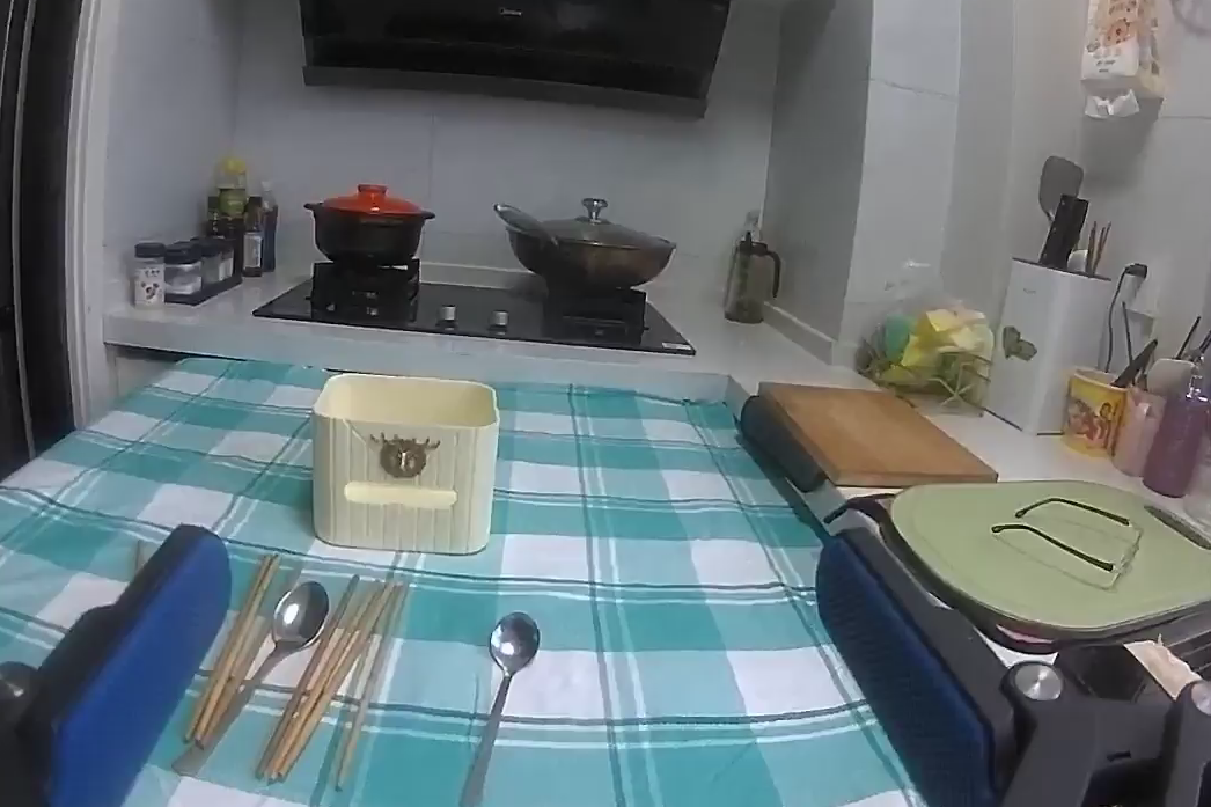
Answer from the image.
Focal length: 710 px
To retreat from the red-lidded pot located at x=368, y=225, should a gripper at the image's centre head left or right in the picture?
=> Right.
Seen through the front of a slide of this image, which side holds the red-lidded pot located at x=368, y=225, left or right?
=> Left.
